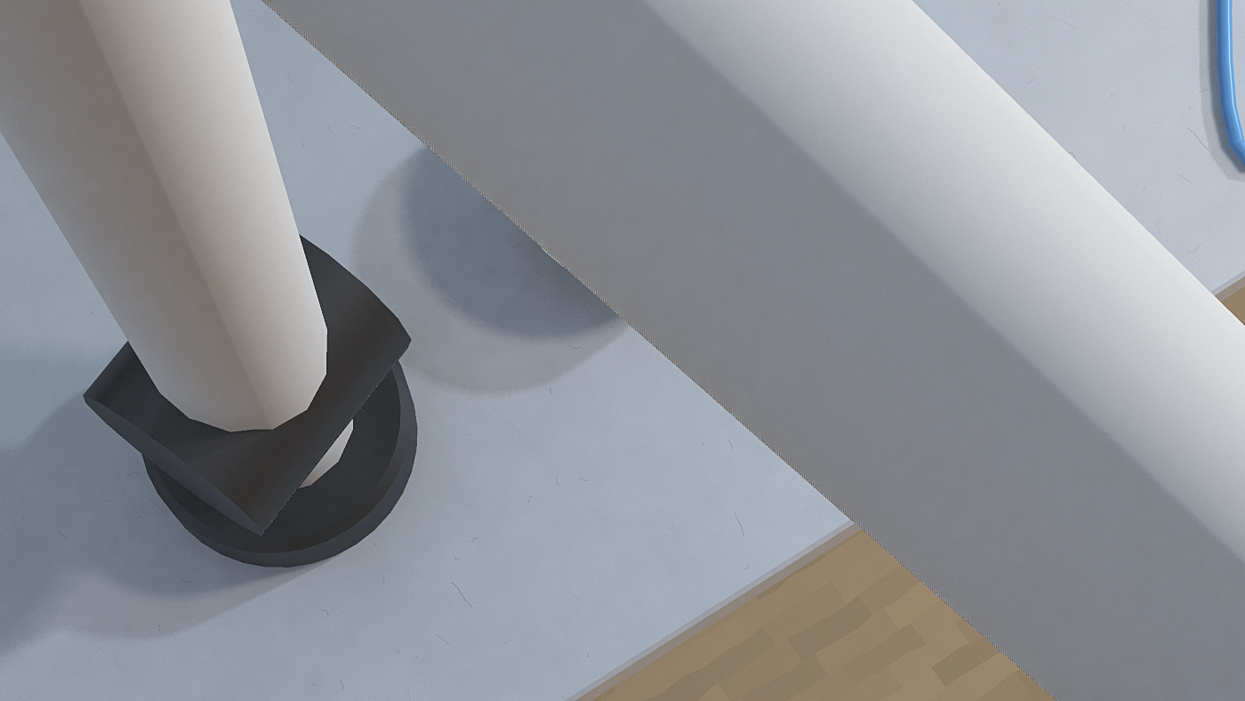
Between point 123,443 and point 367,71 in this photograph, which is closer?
point 367,71

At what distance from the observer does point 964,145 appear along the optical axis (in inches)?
12.37

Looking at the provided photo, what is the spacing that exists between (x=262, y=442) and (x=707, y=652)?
796 millimetres

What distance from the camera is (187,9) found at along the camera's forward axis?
49.0 centimetres

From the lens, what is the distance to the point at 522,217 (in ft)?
1.050

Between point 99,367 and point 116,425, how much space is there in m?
0.115

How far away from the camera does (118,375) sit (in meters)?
0.800

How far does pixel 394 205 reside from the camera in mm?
957

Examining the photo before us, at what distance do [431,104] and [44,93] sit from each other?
0.686 ft

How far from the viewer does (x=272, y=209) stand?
63.3 cm

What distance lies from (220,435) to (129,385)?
0.038 meters

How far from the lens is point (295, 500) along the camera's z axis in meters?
0.882

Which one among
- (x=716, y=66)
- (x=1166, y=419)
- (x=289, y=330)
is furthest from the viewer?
(x=289, y=330)

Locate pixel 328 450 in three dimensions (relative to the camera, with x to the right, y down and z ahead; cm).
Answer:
(-11.3, 3.9, 86.7)

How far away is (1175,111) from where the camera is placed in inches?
38.21

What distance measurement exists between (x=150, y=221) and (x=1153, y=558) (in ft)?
1.067

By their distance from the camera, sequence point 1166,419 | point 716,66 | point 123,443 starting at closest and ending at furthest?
point 716,66 < point 1166,419 < point 123,443

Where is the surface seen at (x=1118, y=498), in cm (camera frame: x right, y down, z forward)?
(7.1, 2.1, 32.3)

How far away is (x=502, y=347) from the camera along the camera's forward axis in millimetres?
938

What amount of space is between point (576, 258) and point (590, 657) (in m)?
0.594

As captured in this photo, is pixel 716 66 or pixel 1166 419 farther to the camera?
pixel 1166 419

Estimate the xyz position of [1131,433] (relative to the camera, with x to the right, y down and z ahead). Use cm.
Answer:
(7.3, 1.2, 32.1)
